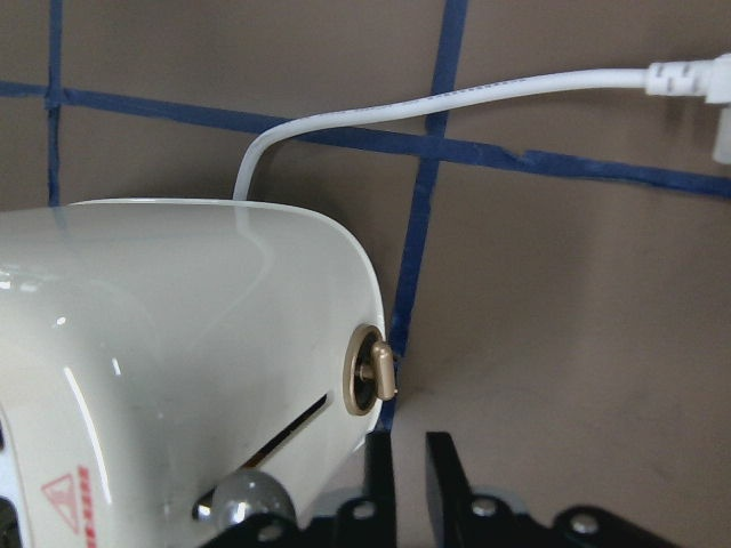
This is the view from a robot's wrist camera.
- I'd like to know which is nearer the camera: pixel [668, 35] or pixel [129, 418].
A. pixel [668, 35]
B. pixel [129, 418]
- B.
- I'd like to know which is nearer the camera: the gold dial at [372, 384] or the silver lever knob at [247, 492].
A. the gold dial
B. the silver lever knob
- B.
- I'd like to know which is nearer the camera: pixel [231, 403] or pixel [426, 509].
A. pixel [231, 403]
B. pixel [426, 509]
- A.
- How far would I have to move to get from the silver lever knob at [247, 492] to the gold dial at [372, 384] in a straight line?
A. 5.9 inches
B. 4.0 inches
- B.
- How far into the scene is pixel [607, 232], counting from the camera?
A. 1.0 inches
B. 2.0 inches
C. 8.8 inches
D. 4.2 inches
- C.
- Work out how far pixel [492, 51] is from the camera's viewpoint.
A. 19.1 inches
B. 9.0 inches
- B.
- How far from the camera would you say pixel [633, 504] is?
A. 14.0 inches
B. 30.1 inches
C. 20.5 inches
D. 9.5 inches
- D.
